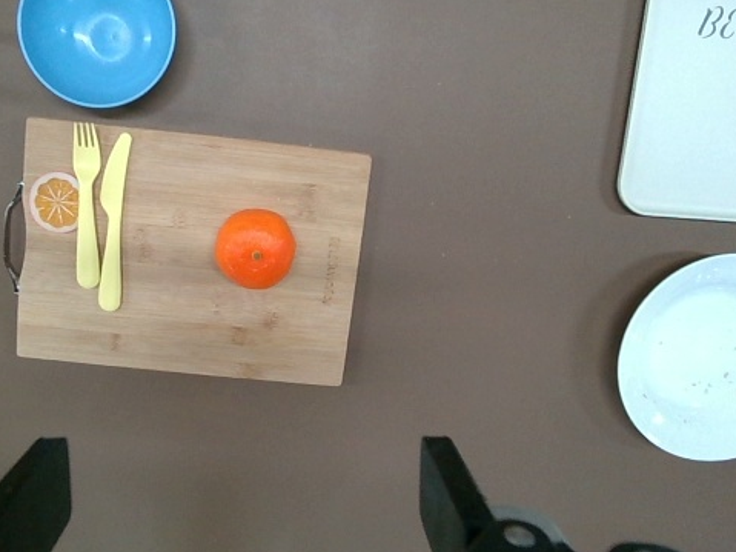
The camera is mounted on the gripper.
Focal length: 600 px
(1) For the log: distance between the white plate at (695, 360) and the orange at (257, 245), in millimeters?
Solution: 490
